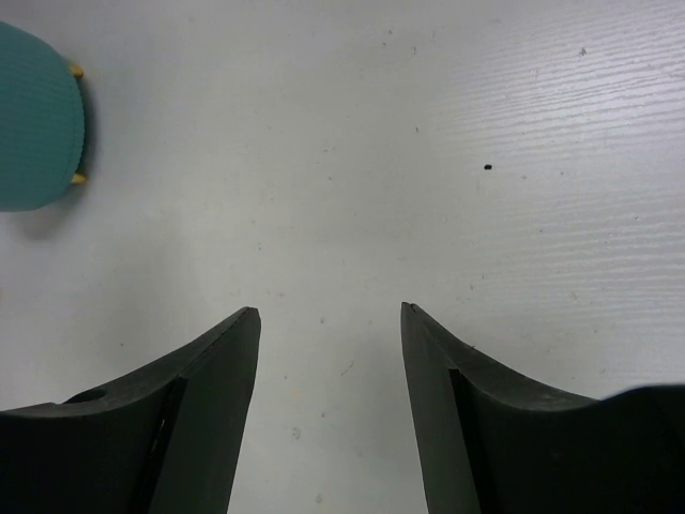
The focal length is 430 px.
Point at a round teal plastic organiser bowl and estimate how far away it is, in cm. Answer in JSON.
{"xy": [41, 104], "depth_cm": 30.2}
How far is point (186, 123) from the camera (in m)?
0.311
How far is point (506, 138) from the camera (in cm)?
22.1
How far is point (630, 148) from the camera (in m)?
0.198
